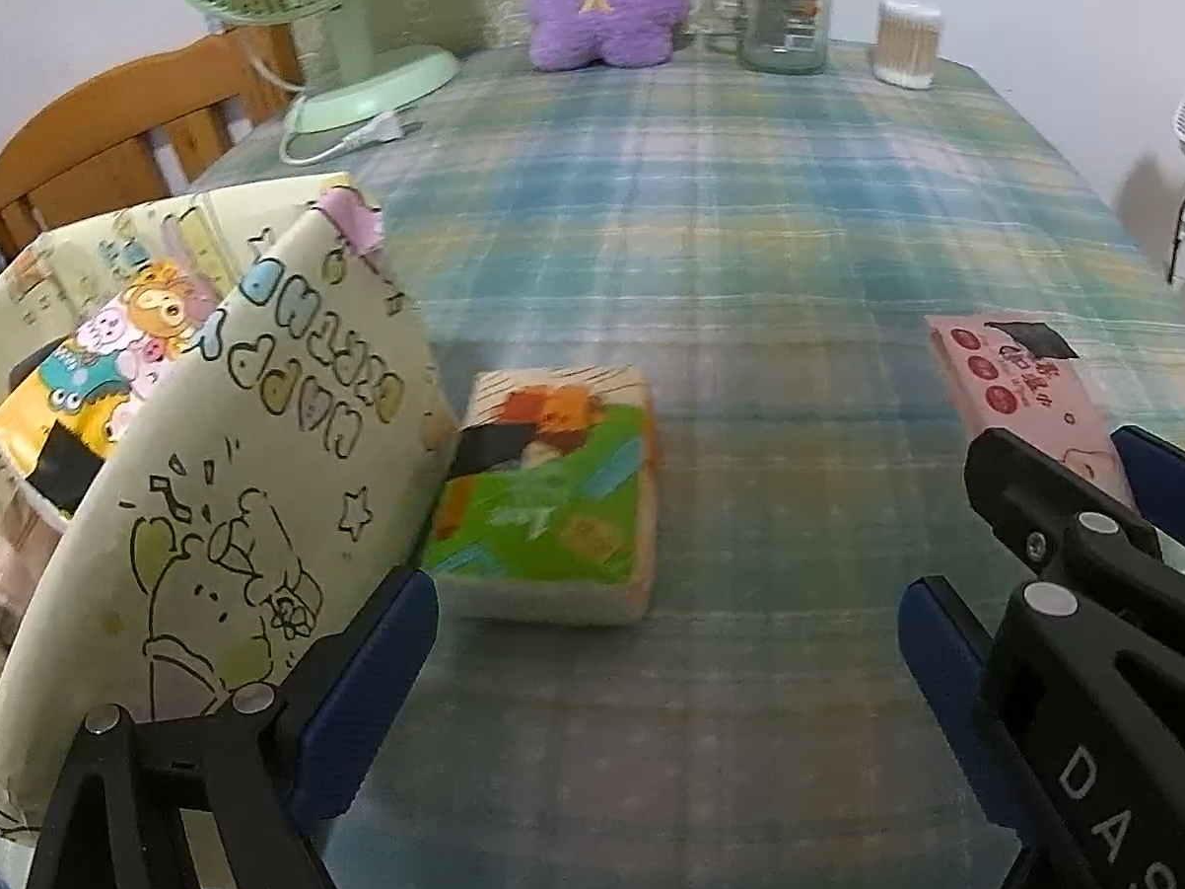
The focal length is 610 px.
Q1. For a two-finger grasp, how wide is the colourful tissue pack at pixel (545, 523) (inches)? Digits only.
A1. 2.2

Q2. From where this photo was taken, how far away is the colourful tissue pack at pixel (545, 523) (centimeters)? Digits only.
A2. 14.0

